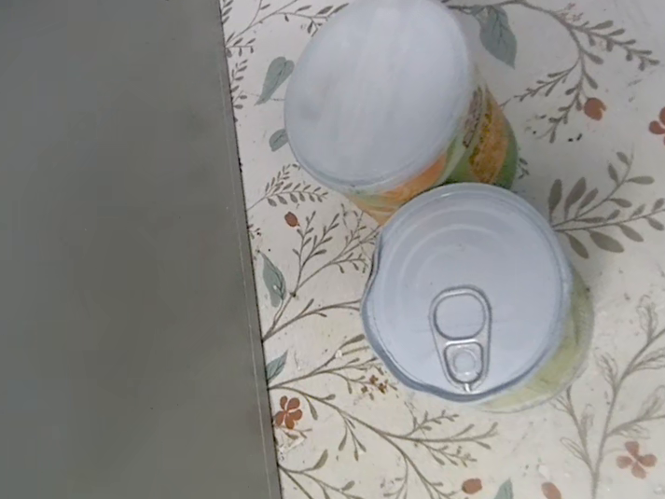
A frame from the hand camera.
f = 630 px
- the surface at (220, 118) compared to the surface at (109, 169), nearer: surface at (109, 169)
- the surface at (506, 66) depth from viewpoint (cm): 30.9
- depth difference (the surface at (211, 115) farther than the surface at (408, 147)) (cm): 13.1
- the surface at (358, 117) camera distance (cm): 24.1
